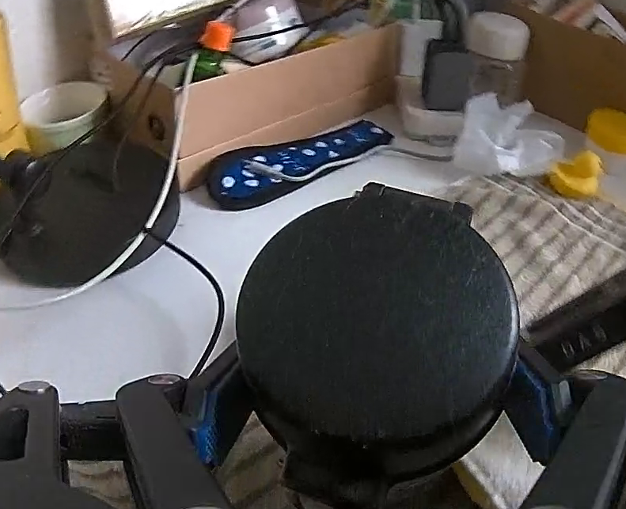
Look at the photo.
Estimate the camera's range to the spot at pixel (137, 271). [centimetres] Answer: approximately 41.7 centimetres
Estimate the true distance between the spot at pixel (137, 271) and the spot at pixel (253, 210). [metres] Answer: approximately 0.112 metres
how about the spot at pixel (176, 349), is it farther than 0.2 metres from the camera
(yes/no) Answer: yes
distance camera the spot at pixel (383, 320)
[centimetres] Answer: approximately 11.1 centimetres
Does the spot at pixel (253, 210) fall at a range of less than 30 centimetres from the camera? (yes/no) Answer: no
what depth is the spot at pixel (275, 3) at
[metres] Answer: approximately 0.531 metres
